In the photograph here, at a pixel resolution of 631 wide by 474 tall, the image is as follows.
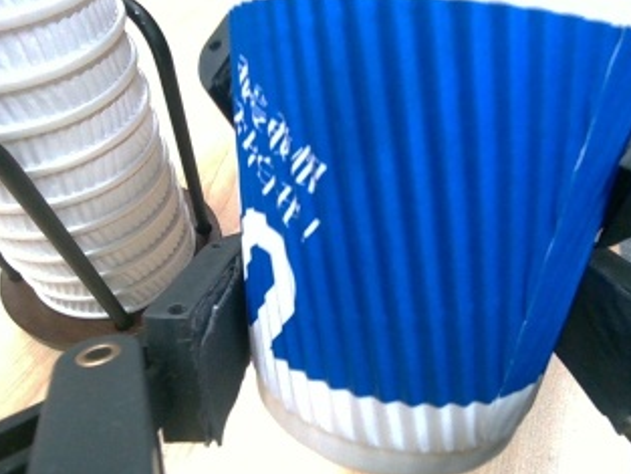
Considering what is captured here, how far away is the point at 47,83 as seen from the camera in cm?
12.9

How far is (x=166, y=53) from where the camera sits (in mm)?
168

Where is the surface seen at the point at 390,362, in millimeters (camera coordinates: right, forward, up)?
(11, 61, -18)

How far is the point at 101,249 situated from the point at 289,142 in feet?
0.477

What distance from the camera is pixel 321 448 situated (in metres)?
0.072

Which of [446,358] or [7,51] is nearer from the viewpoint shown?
[446,358]

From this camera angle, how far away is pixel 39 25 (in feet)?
0.396

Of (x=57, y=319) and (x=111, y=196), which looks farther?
(x=57, y=319)

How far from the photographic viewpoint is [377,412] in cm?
6.5

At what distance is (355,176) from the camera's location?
2.07 inches

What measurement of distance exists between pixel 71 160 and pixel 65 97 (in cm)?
2.0

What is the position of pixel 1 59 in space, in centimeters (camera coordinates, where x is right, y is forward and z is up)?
(-8.1, 11.9, 4.6)

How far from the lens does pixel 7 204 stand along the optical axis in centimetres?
15.3

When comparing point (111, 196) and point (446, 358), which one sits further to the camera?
point (111, 196)

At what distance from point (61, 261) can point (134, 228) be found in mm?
28

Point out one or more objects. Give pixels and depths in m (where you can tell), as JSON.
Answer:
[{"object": "black wire holder", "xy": [47, 226]}, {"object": "cup", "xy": [430, 214], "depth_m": 0.052}]

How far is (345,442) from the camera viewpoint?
6.9 cm

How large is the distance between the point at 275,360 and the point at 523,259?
4.1 cm
